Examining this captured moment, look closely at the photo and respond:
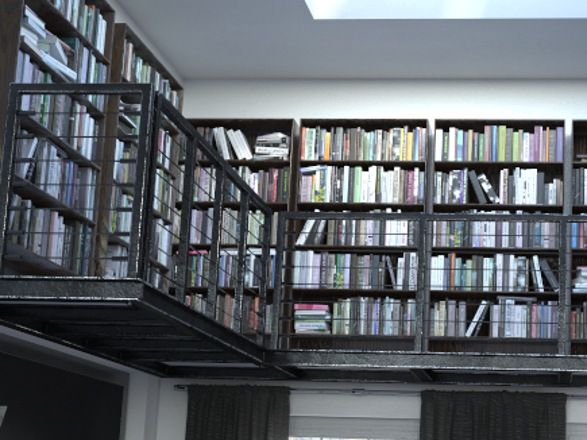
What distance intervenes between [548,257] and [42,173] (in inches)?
138

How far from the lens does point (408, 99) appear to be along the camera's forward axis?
27.0ft

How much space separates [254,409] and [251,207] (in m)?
1.35

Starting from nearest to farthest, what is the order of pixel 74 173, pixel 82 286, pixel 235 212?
1. pixel 82 286
2. pixel 74 173
3. pixel 235 212

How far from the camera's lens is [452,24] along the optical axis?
7.28m

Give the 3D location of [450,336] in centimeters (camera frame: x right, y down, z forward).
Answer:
(99, 74, 750)

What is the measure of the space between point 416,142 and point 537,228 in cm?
99

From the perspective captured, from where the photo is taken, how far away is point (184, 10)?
7.40 m

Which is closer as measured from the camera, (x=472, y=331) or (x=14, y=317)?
(x=14, y=317)

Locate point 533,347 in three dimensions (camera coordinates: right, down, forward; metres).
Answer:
(1.56, 0.83, 7.65)

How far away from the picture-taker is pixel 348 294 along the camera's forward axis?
789 cm

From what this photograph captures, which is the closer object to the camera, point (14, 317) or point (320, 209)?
point (14, 317)

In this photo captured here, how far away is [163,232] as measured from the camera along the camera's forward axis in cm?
733

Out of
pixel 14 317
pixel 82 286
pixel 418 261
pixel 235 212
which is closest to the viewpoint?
pixel 82 286

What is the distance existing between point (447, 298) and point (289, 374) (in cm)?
112

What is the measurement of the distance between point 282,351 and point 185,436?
4.22 feet

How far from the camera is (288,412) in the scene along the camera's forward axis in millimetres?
7822

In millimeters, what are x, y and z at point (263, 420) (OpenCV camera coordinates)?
(-191, 1302, 7800)

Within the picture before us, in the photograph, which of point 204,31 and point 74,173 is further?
point 204,31

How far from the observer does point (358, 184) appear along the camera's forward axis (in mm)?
7887

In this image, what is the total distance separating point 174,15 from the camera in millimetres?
7494

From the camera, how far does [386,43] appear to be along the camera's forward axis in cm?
767

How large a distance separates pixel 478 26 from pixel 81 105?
2.52 meters
